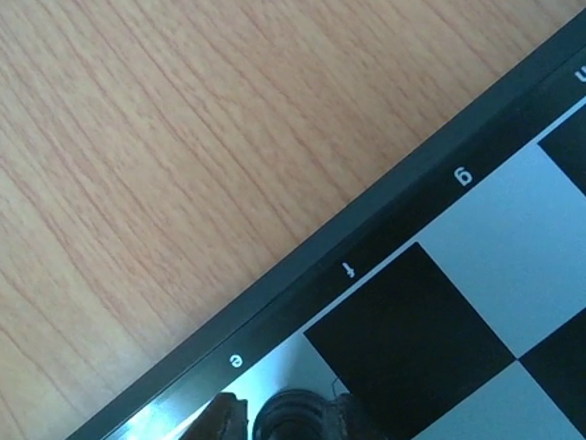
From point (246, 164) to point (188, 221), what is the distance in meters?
0.021

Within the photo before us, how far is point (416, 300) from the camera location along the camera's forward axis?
0.109 meters

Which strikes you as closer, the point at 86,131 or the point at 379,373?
the point at 379,373

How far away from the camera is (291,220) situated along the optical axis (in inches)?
5.18

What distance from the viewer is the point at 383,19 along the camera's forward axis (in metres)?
0.132

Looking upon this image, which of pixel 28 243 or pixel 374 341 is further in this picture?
pixel 28 243

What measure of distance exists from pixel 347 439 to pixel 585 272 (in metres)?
0.065

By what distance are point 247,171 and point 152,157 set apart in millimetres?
27

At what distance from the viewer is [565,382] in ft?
0.339

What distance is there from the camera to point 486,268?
0.352 ft

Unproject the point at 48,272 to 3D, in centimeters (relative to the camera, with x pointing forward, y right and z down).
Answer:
(14.1, -6.8, 1.5)

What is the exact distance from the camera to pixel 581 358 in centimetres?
10.3

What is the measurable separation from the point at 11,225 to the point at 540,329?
0.137 metres

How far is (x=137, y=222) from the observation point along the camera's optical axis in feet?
0.452

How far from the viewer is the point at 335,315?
111 millimetres

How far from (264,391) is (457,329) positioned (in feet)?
0.143

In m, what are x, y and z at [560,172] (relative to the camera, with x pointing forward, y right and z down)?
(0.107, 0.055, -0.010)

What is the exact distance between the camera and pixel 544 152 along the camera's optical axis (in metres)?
0.107

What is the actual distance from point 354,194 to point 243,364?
0.049 m

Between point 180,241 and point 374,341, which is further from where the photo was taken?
point 180,241

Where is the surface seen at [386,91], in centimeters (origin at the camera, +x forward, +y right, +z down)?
(13.0, 2.3, -3.2)
